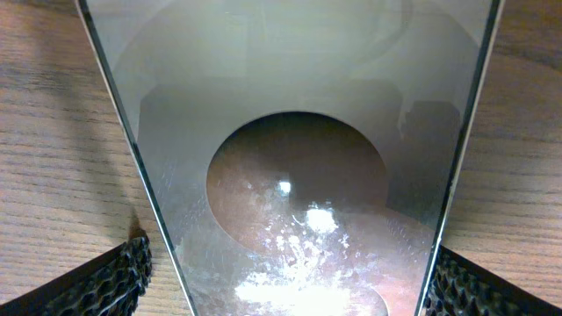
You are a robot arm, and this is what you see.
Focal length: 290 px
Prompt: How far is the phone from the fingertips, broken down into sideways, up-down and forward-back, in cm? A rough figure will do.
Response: Right: 0cm; up: 5cm; back: 1cm.

